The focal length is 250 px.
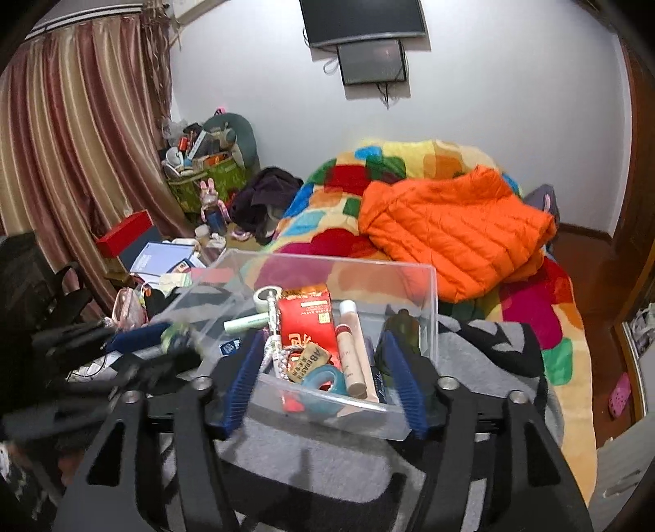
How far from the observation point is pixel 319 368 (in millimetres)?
202

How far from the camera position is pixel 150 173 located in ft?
4.765

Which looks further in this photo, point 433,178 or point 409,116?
point 409,116

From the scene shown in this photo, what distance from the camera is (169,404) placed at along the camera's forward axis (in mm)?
65

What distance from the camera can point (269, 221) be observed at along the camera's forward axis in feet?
3.344

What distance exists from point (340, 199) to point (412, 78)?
1.147 m

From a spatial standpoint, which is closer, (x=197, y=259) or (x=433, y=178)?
(x=433, y=178)

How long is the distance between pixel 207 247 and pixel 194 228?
3.562 feet

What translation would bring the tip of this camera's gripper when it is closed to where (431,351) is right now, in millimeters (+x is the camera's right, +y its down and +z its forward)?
(76, 20, 32)

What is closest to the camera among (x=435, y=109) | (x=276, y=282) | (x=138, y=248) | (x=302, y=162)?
(x=276, y=282)

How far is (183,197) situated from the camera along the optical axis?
1.705 meters

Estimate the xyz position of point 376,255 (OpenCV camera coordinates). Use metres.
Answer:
(0.112, -0.033, 0.513)

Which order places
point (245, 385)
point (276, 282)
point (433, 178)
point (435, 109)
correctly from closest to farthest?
1. point (245, 385)
2. point (276, 282)
3. point (433, 178)
4. point (435, 109)

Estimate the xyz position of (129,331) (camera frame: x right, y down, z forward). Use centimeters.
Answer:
(-13.9, 4.3, 14.0)

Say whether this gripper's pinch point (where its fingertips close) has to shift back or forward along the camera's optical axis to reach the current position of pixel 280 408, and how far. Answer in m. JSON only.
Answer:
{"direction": "forward", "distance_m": 0.063}

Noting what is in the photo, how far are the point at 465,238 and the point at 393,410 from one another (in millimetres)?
403

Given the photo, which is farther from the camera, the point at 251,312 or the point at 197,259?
the point at 197,259

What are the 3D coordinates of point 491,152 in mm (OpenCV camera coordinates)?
(1111, -784, 1255)

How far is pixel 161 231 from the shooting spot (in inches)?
65.33

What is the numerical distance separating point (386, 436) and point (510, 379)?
13.6 cm

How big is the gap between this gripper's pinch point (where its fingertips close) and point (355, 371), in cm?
6.7

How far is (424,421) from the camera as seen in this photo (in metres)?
0.060

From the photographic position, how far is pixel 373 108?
53.47 inches

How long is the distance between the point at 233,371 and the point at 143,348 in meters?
0.121

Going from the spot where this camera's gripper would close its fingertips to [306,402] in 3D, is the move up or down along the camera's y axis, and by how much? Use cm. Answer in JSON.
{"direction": "down", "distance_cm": 5.5}

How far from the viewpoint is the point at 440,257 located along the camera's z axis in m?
0.445

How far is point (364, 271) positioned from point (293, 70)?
1729mm
